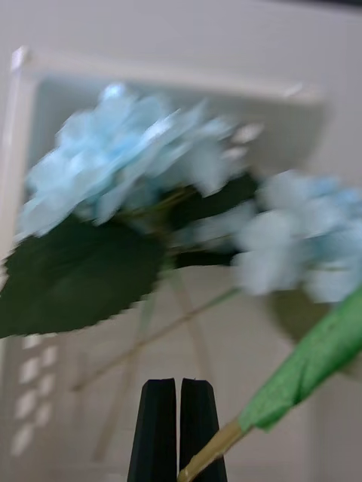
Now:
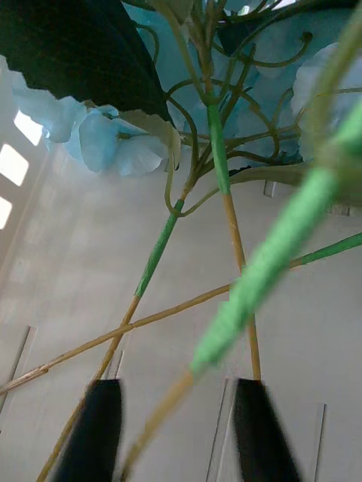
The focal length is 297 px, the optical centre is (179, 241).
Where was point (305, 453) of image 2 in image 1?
[228, 378]
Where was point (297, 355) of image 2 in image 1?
[220, 336]
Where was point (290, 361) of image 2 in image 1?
[217, 339]
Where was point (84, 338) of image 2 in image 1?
[113, 351]
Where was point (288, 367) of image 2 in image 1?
[216, 342]
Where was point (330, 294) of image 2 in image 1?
[232, 302]
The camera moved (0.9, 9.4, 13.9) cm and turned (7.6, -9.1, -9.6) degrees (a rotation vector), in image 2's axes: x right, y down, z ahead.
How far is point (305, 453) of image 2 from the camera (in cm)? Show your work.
Match in image 1: (228, 378)
Lens distortion: too large to triangulate
Estimated depth: about 14.6 cm
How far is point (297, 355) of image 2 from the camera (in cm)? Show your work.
Match in image 1: (220, 336)
Lens distortion: small
With the camera's turn undone = (220, 336) rotated by (-7.6, 9.1, 9.6) degrees = (251, 396)
Disparity in x = 251 - 297 = -46 px
Pixels from centre = 251 - 179 = 72 px
Depth = (focal length * move right - pixels from centre * move ahead) / disparity = (297 * 0.9 - 72 * 13.9) / (-46) = (267.3 - 1000.8) / (-46) = -733.5 / (-46) = 15.9 cm
